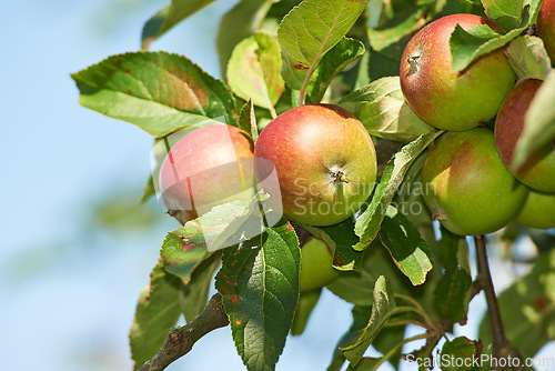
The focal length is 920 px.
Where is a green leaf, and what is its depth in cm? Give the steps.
Pixel: (154, 92)
Edge pixels: (73, 79), (234, 103)
Apparent size = √((234 − 73)² + (103 − 79)²) = 163 px
True size ≈ 9.7 cm
Depth = focal length × true size / apparent size = 920 × 9.7 / 163 = 54.7 cm
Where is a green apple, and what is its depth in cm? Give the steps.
Pixel: (320, 162)
Edge pixels: (291, 109), (347, 217)
Apparent size = √((347 − 291)² + (217 − 109)²) = 122 px
True size ≈ 6.3 cm
Depth = focal length × true size / apparent size = 920 × 6.3 / 122 = 47.5 cm
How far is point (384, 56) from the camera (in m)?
0.59
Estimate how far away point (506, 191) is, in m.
0.49
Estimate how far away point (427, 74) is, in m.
0.46
